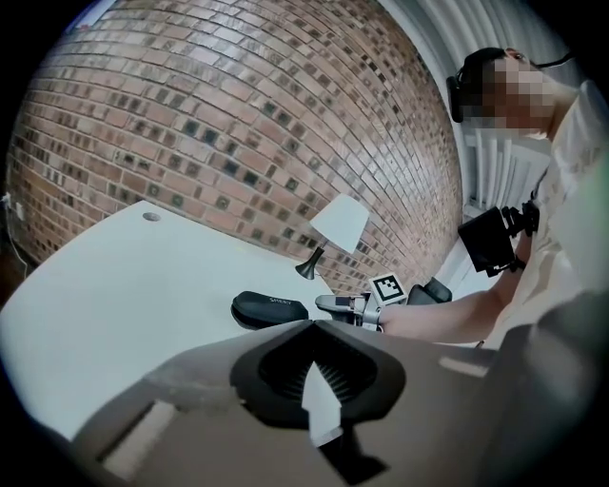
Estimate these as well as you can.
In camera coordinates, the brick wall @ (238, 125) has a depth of 35.1 centimeters.
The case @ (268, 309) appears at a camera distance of 23.9 centimeters.
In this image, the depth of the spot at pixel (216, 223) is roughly 47.5 centimeters.
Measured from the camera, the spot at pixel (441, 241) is 146.9 centimeters away.
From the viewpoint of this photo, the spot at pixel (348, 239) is 49.8 centimeters away.
